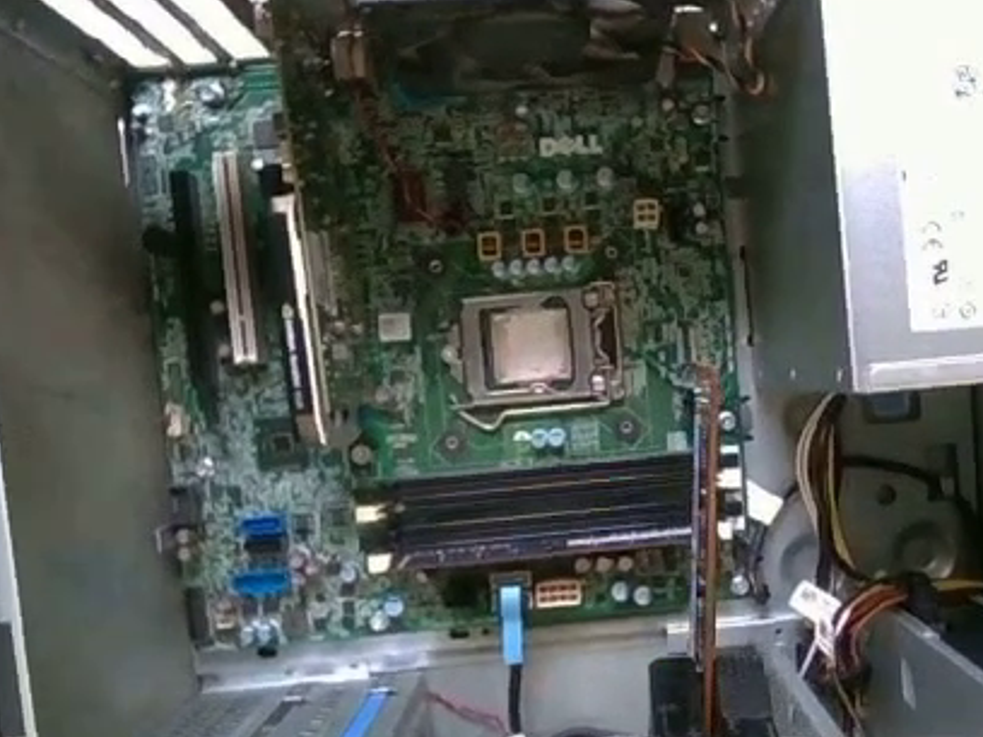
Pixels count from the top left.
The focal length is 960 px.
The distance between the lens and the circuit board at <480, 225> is 40.5 cm.
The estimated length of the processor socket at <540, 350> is 7.1 cm.
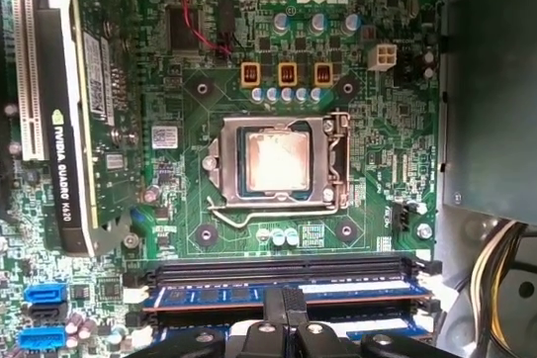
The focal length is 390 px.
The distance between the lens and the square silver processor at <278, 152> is 19.9 cm.
